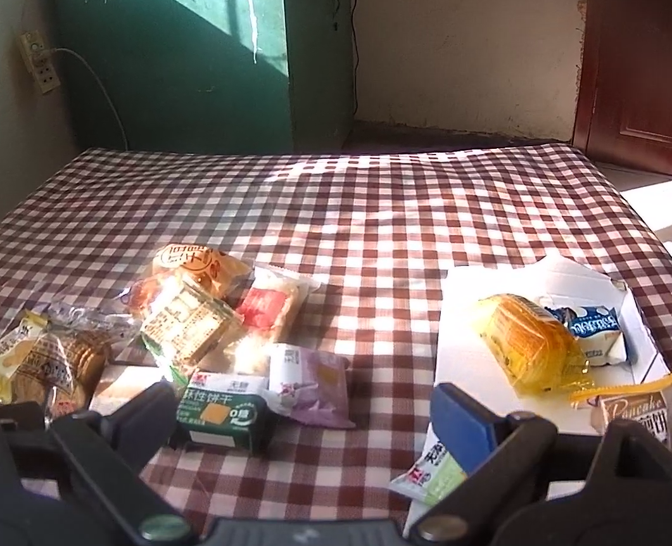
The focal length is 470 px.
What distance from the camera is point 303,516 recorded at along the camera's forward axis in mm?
243

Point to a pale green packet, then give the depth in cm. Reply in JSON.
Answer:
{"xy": [434, 472], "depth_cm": 24.2}

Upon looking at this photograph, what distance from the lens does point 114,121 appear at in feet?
3.32

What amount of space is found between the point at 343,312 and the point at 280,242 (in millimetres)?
123

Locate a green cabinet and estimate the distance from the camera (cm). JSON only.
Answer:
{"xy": [180, 24], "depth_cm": 84.8}

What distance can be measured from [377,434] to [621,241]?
36.8 centimetres

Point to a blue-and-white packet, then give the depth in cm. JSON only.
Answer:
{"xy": [595, 332], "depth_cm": 31.7}

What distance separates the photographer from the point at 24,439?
72 mm

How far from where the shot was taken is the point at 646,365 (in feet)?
0.96

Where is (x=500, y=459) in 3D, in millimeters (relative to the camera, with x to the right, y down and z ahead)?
(30, 33, 76)

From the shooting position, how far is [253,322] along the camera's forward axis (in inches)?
13.59

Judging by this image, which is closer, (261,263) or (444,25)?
(261,263)

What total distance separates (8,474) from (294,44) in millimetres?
967

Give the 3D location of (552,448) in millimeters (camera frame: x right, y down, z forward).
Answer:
(44, 35, 84)

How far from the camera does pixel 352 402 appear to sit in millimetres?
314

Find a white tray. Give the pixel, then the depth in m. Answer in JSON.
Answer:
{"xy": [471, 353], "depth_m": 0.346}

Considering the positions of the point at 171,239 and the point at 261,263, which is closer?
the point at 261,263

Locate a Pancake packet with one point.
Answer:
(636,415)

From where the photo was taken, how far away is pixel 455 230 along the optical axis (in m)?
0.49

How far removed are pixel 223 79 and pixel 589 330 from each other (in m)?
0.85

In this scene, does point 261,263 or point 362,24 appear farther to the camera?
point 362,24

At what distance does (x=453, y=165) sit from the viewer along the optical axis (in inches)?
25.81

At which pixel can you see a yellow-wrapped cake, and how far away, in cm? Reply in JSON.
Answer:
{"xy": [528, 341], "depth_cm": 29.8}
